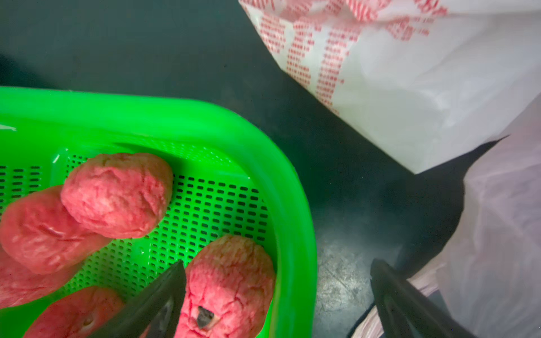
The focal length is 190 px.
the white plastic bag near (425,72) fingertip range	12.5 centimeters.
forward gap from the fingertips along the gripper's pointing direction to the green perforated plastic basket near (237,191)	8.7 centimeters.
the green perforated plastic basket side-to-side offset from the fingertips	Left 3.1 centimeters.
